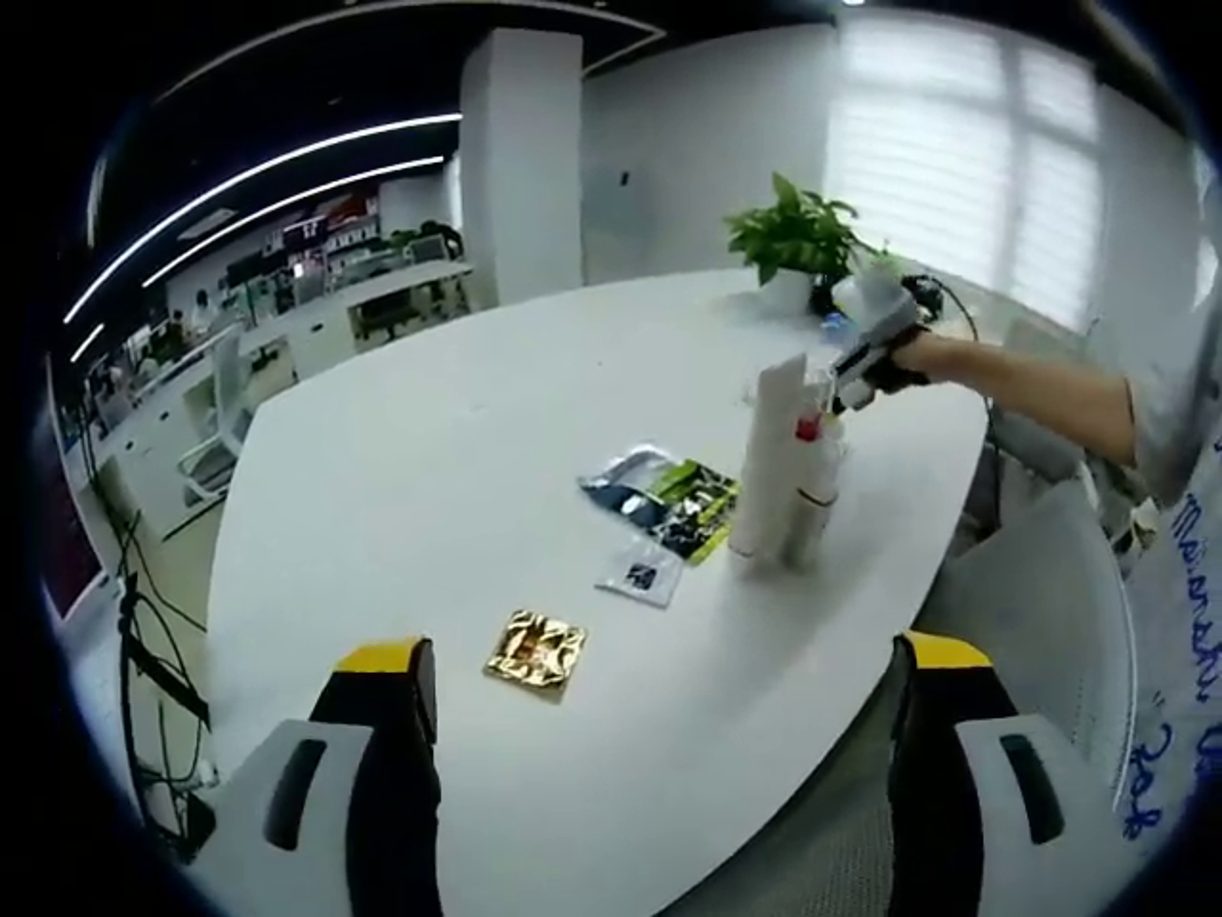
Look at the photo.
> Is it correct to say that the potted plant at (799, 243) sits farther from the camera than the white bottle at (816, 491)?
Yes.
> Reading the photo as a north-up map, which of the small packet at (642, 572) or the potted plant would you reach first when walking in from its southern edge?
The small packet.
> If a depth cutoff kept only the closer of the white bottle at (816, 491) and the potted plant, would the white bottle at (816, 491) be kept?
Yes.
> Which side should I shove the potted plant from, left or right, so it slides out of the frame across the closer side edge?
Left.
